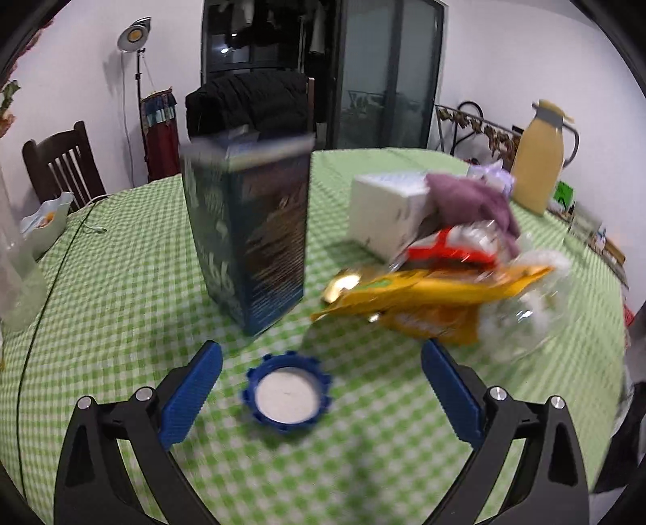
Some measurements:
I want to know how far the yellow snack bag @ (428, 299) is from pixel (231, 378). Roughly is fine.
Just about 142mm.
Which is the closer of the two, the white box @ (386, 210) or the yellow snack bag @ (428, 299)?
It's the yellow snack bag.
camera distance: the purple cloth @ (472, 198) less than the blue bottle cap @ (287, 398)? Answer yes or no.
No
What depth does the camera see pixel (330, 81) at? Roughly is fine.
The depth is 1618mm.
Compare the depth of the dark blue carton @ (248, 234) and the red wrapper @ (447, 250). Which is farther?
The red wrapper, by depth.
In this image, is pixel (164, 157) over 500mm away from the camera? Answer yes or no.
Yes
